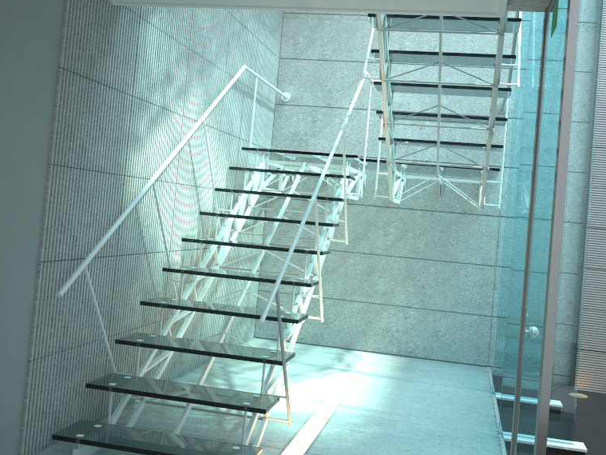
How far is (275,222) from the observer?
450 cm

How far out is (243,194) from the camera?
15.8 ft

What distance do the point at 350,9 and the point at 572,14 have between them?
115 centimetres

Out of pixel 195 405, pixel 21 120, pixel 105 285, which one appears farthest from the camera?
pixel 195 405

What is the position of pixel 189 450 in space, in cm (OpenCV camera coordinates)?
(-46, 90, 293)

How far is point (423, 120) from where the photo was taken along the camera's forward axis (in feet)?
15.3

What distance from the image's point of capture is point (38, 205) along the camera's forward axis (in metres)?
2.92

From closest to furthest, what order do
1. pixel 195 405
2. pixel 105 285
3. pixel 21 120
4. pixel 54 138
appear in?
1. pixel 21 120
2. pixel 54 138
3. pixel 105 285
4. pixel 195 405

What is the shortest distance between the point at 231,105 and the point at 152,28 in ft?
4.50

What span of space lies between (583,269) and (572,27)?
6.59ft

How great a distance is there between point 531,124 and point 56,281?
225 cm

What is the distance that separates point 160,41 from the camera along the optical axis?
3.81m

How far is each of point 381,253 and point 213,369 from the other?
1.79m

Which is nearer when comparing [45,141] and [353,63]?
[45,141]

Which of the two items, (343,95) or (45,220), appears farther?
(343,95)

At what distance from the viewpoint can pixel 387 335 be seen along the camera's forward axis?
5.90 meters

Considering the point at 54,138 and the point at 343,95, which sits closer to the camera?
the point at 54,138

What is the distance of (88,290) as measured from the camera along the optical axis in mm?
3348

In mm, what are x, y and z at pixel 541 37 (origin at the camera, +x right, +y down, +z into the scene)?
(1060, -840, 3072)

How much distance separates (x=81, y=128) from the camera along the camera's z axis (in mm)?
3146

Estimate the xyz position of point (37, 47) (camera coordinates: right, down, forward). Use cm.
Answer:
(-105, -71, 279)

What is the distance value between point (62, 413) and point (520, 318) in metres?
2.07

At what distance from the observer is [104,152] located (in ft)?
11.0
